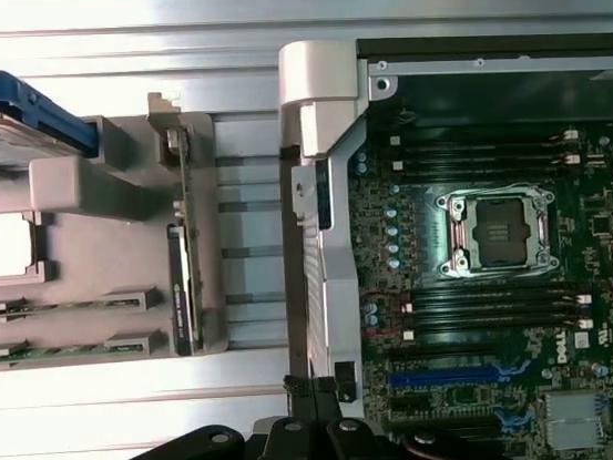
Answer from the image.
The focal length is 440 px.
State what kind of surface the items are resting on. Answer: They are resting on a silvery, grooved metal surface.
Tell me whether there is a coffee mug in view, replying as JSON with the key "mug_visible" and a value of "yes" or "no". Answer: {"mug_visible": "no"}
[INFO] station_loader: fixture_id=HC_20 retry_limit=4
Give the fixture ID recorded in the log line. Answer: The fixture ID is HC_20.
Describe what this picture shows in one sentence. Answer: An open Dell computer with an exposed green motherboard sits beside a grey holder containing computer parts, with dark gripper hardware at the bottom edge.
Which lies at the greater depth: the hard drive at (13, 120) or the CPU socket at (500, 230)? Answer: the CPU socket
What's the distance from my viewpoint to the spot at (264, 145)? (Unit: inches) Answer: 15.2 in
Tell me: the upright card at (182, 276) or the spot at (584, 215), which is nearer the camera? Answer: the upright card at (182, 276)
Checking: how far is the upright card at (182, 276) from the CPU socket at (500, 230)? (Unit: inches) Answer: 10.3 in
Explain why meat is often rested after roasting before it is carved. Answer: Resting lets the juices settle back through the meat, so less runs out when it is cut.
